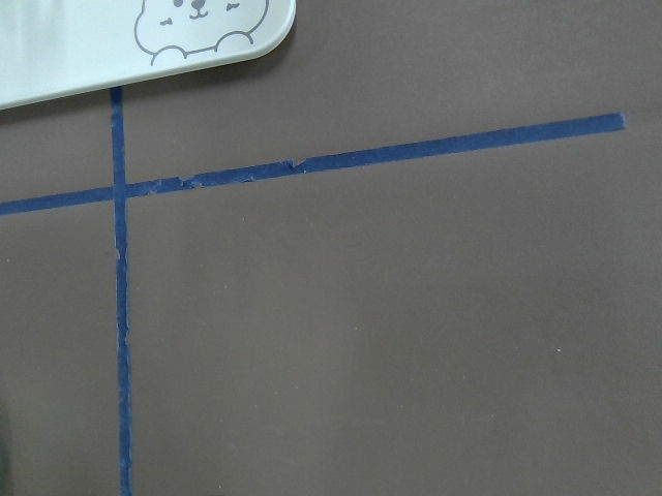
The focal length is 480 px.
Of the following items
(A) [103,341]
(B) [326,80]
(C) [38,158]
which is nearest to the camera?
(B) [326,80]

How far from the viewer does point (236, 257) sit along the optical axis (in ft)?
1.047

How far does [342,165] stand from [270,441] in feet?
0.596

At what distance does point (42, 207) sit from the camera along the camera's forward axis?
0.359 metres

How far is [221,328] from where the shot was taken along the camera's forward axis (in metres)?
0.317

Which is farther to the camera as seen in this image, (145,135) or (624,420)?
(145,135)

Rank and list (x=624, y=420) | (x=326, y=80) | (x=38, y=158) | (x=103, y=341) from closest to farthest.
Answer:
(x=624, y=420), (x=326, y=80), (x=103, y=341), (x=38, y=158)

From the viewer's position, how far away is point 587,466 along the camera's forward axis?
26.1 cm

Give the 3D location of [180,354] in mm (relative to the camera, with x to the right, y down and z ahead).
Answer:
(-102, 73, 323)

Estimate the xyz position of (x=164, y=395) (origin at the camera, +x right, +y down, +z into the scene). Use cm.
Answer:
(-11.3, 10.1, 32.3)

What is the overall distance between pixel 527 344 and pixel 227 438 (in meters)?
0.196

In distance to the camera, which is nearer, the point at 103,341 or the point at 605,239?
the point at 605,239

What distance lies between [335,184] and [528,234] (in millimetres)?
120

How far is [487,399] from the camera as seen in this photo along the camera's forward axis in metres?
0.276

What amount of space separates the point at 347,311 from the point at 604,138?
0.591ft

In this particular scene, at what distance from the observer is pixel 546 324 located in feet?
0.891

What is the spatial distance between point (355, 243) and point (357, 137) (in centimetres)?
6.8

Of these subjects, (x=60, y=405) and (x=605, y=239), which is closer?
(x=605, y=239)

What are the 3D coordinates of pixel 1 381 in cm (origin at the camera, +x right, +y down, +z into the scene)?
(-24.7, 10.1, 35.5)

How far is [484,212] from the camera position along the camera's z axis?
28.4 centimetres

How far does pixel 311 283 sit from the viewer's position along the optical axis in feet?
1.003

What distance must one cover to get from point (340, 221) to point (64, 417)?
242 millimetres

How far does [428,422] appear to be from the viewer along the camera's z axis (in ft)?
0.925
